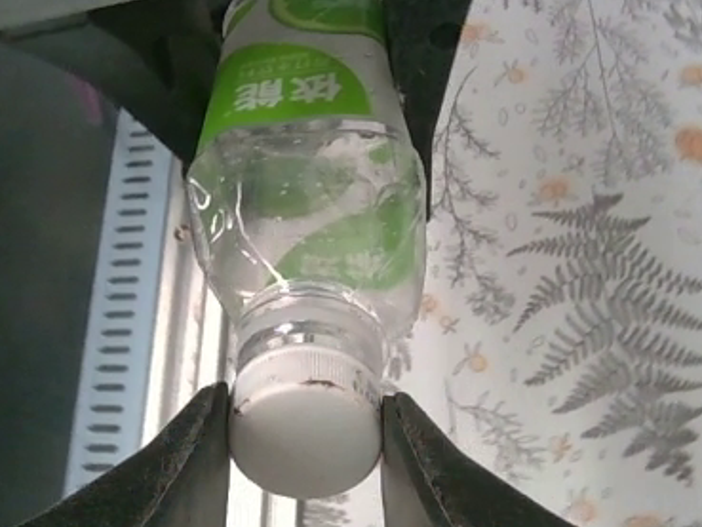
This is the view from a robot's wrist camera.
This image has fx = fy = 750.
Can you tell how far pixel (531, 299) is from the camera?
A: 23.4 cm
B: 40.5 cm
B

At what distance from the camera does pixel (31, 288) appear?
A: 16.7 cm
B: 27.3 cm
C: 72.8 cm
D: 44.6 cm
D

how far apart pixel (31, 288) and pixel (594, 250)
A: 18.9 cm
B: 10.9 cm
C: 32.8 cm
D: 56.9 cm
C

